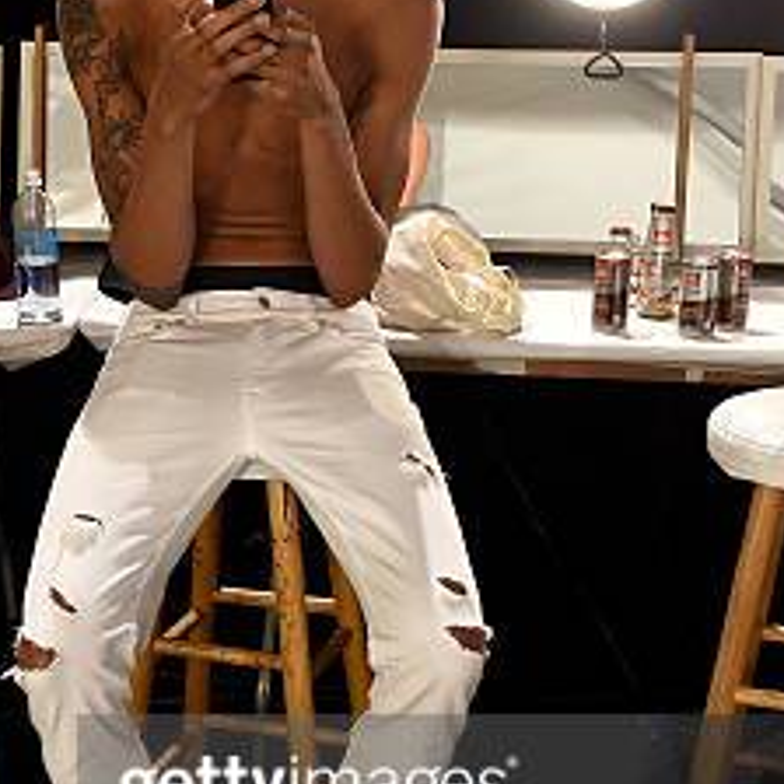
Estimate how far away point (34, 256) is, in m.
3.046
